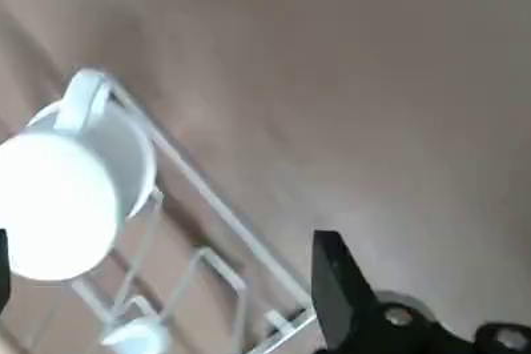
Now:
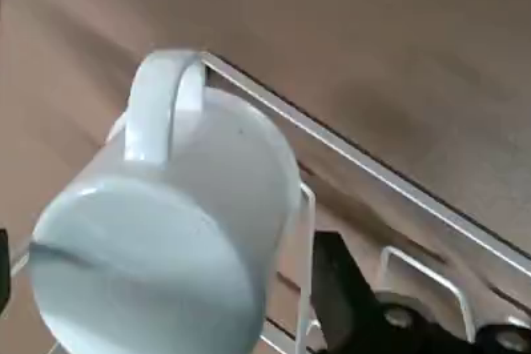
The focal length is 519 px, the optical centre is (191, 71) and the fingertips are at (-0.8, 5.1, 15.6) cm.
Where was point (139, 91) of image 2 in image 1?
[73, 88]
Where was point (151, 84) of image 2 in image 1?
[81, 85]
